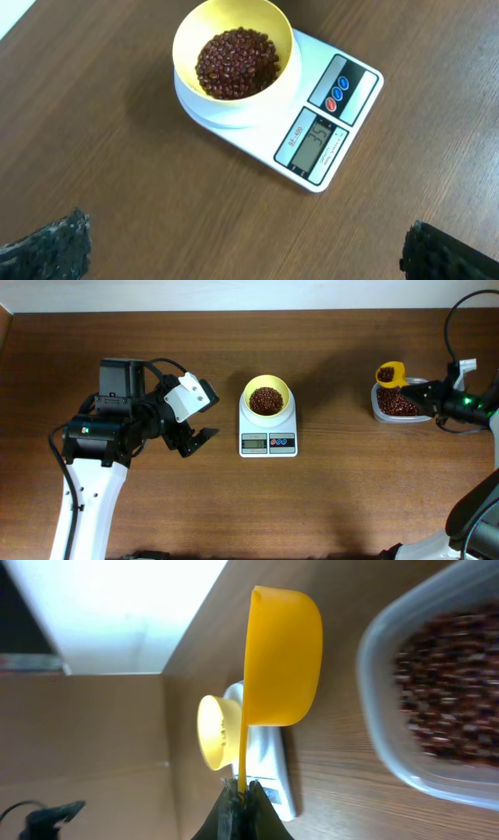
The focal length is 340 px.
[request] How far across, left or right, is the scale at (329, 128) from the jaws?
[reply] Right 82 millimeters
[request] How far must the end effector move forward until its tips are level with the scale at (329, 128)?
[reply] Roughly 249 millimeters
